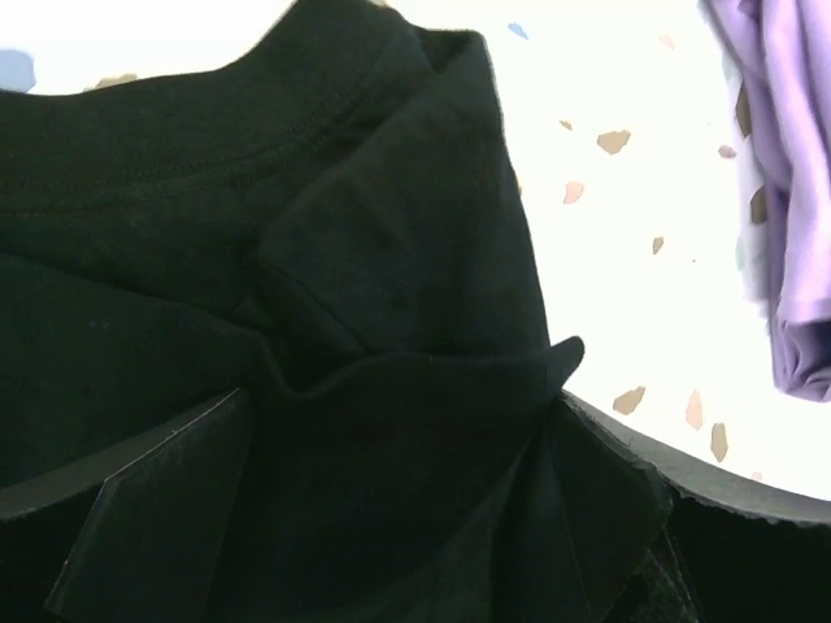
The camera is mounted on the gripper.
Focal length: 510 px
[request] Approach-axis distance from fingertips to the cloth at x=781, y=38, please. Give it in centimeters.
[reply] Estimated 13.2 cm.
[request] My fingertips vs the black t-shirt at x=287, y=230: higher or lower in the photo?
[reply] The fingertips are lower in the photo.
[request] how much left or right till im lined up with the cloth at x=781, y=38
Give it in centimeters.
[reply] 15.1 cm to the right, more or less.
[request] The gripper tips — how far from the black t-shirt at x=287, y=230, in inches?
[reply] I'd put it at 2.3 in.
